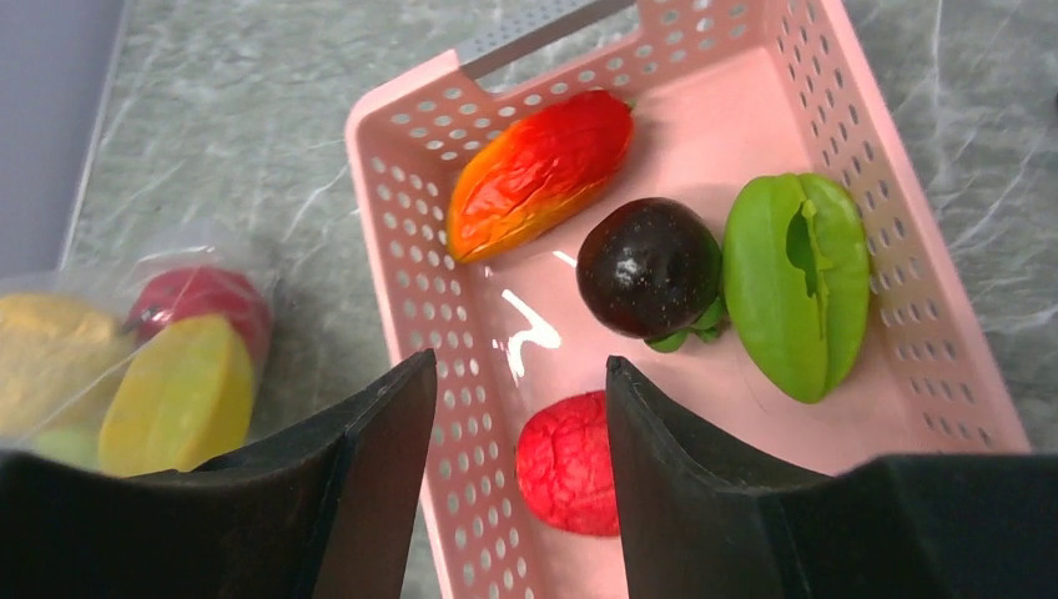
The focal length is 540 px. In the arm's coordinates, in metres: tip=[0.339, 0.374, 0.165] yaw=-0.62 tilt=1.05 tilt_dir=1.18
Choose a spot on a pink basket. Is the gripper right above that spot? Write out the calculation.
Pink basket: at (744, 74)
Spot straight below the gripper: (632, 366)
Offset right in the picture ~ 0.062 m
Offset up in the picture ~ 0.149 m
Picture right, in the arm's axes = (cos(yaw), sin(yaw)) = (cos(-0.62), sin(-0.62)) = (0.814, -0.581)
Picture up, in the arm's axes = (-sin(yaw), cos(yaw)) = (0.581, 0.814)
Move = offset right * picture right + offset up * picture up = 0.062 * (0.814, -0.581) + 0.149 * (0.581, 0.814) = (0.137, 0.085) m
New position = tip + move = (0.339, 0.374) + (0.137, 0.085) = (0.476, 0.459) m
Length of the move = sqrt(0.137**2 + 0.085**2) = 0.161 m
Lined up (within 0.02 m)? 0.161 >= 0.02, so no
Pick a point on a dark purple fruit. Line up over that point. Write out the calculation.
Dark purple fruit: at (648, 258)
Spot straight below the gripper: (632, 366)
Offset right in the picture ~ 0.021 m
Offset up in the picture ~ 0.045 m
Picture right, in the arm's axes = (cos(yaw), sin(yaw)) = (cos(-0.62), sin(-0.62)) = (0.814, -0.581)
Picture up, in the arm's axes = (-sin(yaw), cos(yaw)) = (0.581, 0.814)
Move = offset right * picture right + offset up * picture up = 0.021 * (0.814, -0.581) + 0.045 * (0.581, 0.814) = (0.043, 0.024) m
New position = tip + move = (0.339, 0.374) + (0.043, 0.024) = (0.382, 0.398) m
Length of the move = sqrt(0.043**2 + 0.024**2) = 0.049 m
Lined up already (within 0.02 m)? 0.049 >= 0.02, so no
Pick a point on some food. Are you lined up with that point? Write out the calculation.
Food: at (538, 175)
Spot straight below the gripper: (632, 366)
Offset right in the picture ~ -0.031 m
Offset up in the picture ~ 0.090 m
Picture right, in the arm's axes = (cos(yaw), sin(yaw)) = (cos(-0.62), sin(-0.62)) = (0.814, -0.581)
Picture up, in the arm's axes = (-sin(yaw), cos(yaw)) = (0.581, 0.814)
Move = offset right * picture right + offset up * picture up = -0.031 * (0.814, -0.581) + 0.090 * (0.581, 0.814) = (0.027, 0.091) m
New position = tip + move = (0.339, 0.374) + (0.027, 0.091) = (0.366, 0.465) m
Length of the move = sqrt(0.027**2 + 0.091**2) = 0.095 m
Lined up (within 0.02 m)? 0.095 >= 0.02, so no
